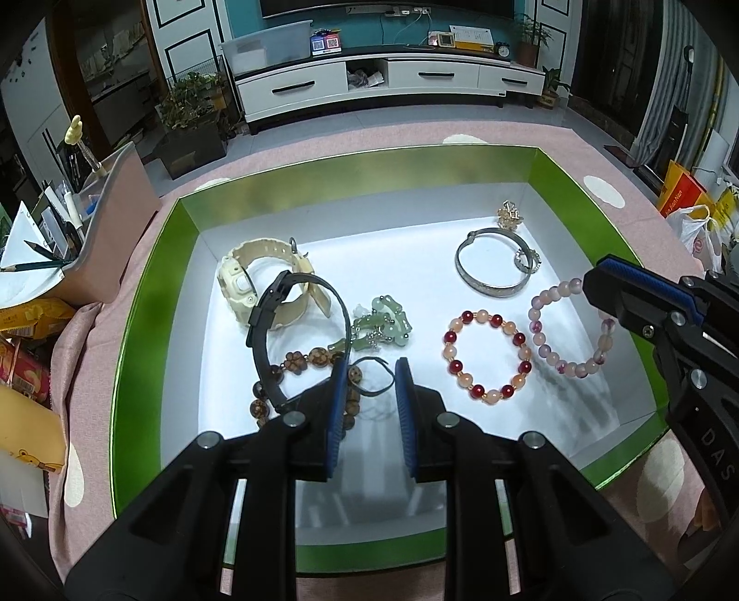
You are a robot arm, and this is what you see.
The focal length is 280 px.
Q: Say the depth of the black watch near x=282, y=342.
[a] 27.4 cm [b] 11.1 cm [c] 17.4 cm
A: [c]
Q: Quick one: depth of the green-walled box near x=139, y=296?
[a] 24.0 cm [b] 50.5 cm [c] 11.4 cm
A: [c]
Q: Give me the depth of the gold charm near x=508, y=215.
[a] 20.8 cm [b] 45.4 cm
A: [a]
Q: camera distance: the point at x=147, y=262 less than the point at x=445, y=225?
[a] Yes [b] No
A: [a]
Q: How far does the point at x=194, y=443 lie from the point of view of this shot?
[a] 3.1 cm [b] 0.8 cm [c] 1.5 cm [d] 6.1 cm
A: [d]
